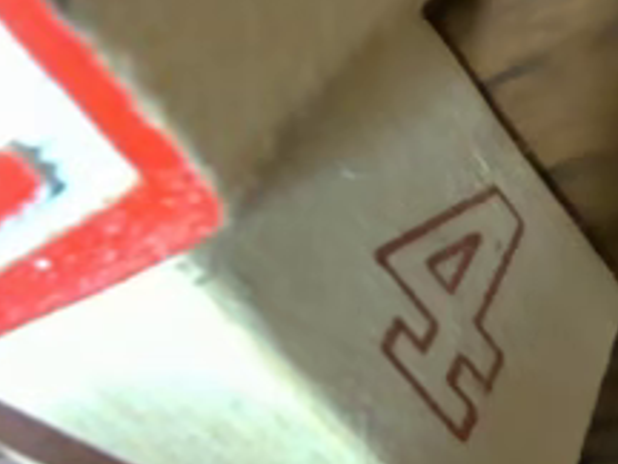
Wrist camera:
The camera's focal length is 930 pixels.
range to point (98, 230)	5 cm
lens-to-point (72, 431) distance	7 cm
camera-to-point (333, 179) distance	6 cm
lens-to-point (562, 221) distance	7 cm
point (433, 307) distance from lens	6 cm
